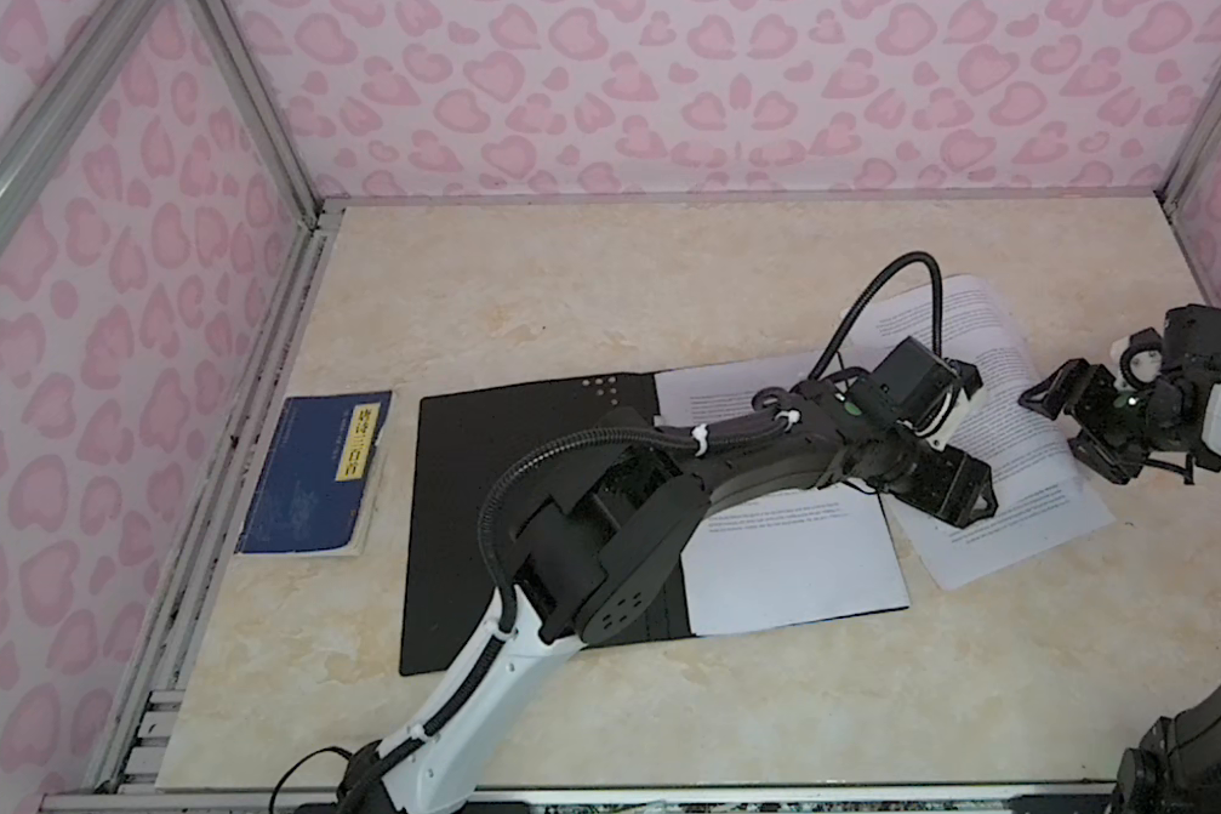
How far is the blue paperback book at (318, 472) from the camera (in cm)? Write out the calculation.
Real size ≈ 17.6 cm
Edge pixels: (292, 551), (345, 393)
Apparent size = √((345 − 292)² + (551 − 393)²) = 167 px
Focal length ≈ 910 px
Distance from the camera = focal length × real size / apparent size = 910 × 17.6 / 167 = 95.9 cm
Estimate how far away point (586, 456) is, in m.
0.595
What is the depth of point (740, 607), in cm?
86.6
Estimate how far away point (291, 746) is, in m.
0.809
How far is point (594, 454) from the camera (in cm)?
59.2
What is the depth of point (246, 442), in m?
1.030
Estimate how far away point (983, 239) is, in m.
1.197
